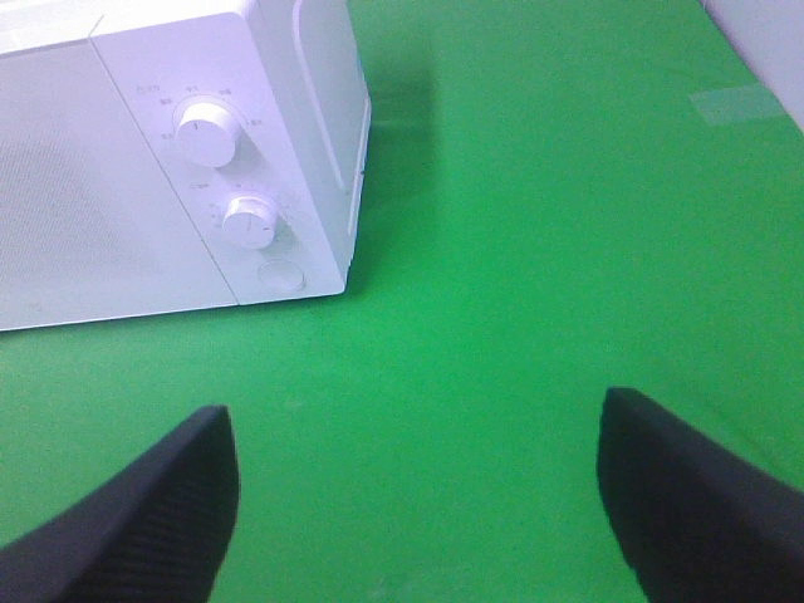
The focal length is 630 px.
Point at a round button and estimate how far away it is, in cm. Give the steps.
Position in the image: (207, 132)
Opposite edges: (197, 162), (219, 107)
Apparent size = √((219 − 197)² + (162 − 107)²) = 59 px
Actual size ≈ 3.7 cm
Depth = focal length × actual size ÷ apparent size = 630 × 3.7 ÷ 59 = 39.5 cm
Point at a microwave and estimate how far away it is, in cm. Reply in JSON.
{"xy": [182, 138], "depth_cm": 38.0}
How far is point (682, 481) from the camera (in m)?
0.09
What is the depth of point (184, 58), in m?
0.36
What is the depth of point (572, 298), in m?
0.48
